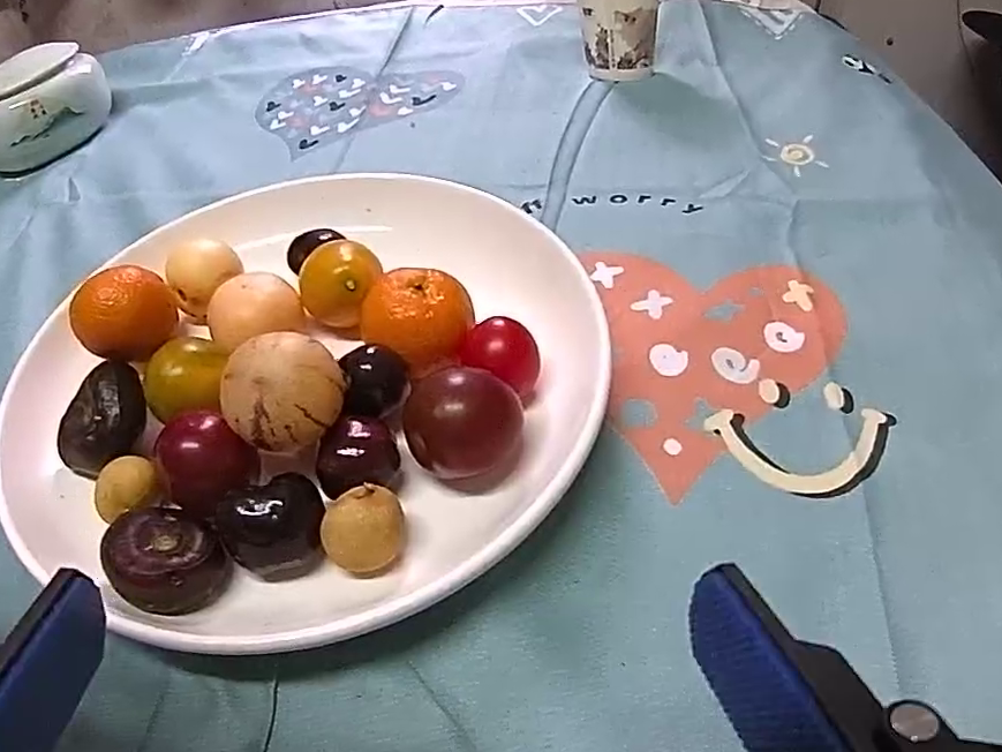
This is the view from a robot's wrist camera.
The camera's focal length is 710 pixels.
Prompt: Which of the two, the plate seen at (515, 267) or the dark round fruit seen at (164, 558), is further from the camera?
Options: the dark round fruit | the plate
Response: the plate

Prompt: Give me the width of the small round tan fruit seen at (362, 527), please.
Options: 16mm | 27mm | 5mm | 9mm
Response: 27mm

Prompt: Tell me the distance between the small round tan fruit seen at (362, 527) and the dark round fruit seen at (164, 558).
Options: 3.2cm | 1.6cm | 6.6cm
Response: 6.6cm

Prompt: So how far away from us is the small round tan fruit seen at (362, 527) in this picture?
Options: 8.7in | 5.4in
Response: 8.7in

